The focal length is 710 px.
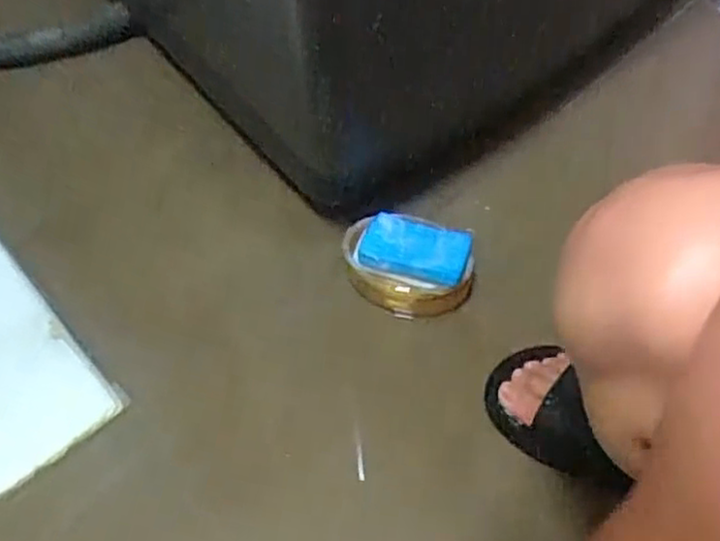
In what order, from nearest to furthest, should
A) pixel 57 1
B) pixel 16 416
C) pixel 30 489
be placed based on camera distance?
pixel 30 489 → pixel 16 416 → pixel 57 1

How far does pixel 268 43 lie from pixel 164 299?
0.904ft

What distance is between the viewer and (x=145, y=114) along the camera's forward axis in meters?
0.791

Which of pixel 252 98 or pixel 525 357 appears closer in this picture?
pixel 525 357

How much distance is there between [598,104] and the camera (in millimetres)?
916

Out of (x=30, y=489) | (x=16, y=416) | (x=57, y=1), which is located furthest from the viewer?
(x=57, y=1)

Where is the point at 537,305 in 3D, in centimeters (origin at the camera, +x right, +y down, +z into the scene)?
(18.5, 3.6, 72.3)

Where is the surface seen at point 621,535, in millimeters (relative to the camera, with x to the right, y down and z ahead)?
(111, 112, 296)

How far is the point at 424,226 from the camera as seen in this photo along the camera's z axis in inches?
27.91

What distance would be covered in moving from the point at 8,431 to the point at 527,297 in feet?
1.725

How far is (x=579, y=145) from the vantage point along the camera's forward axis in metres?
0.980

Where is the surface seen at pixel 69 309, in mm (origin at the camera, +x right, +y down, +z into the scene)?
(-291, 39, 744)

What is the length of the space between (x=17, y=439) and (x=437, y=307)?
42.1 centimetres

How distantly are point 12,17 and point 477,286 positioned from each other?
64.9 cm

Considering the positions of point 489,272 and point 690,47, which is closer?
point 489,272

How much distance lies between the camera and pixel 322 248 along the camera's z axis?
0.764 meters

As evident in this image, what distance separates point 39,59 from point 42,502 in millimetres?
559

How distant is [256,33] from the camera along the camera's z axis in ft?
2.254

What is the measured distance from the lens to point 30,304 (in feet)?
2.503

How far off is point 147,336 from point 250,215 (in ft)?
0.516

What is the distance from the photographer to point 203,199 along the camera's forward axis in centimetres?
74.2

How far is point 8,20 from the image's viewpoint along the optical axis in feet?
2.919

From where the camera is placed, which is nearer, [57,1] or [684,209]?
[684,209]
